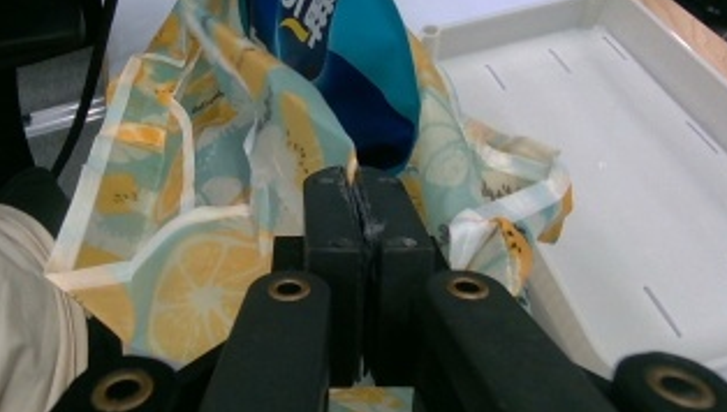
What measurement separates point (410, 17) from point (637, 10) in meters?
0.202

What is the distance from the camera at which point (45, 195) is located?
17.47 inches

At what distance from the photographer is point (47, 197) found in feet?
1.452

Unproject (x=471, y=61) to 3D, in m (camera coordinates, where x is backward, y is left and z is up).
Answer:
(-0.475, -0.099, 0.135)

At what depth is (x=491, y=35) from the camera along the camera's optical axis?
1.550ft

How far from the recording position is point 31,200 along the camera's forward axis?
440 mm

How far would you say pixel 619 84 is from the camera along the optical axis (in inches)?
17.90

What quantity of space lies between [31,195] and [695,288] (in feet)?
1.764

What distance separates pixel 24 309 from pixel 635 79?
518mm

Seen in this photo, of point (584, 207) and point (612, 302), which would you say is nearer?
point (612, 302)

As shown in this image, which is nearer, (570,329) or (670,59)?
(570,329)

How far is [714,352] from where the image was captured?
32.2cm

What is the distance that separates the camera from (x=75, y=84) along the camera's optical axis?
148.8cm

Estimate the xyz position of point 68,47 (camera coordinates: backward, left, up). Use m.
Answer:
(-0.446, 0.279, 0.150)

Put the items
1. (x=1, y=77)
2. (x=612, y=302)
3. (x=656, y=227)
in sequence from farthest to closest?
(x=1, y=77) > (x=656, y=227) > (x=612, y=302)

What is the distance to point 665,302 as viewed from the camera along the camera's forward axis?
1.118 ft

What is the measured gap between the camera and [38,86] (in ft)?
4.910

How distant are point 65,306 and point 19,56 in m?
0.250

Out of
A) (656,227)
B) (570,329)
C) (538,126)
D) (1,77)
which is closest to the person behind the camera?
(570,329)

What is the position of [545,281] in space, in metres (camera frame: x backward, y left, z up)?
(-0.326, -0.112, -0.047)

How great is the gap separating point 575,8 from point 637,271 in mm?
259

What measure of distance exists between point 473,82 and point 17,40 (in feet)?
1.363

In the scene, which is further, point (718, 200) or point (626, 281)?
point (718, 200)
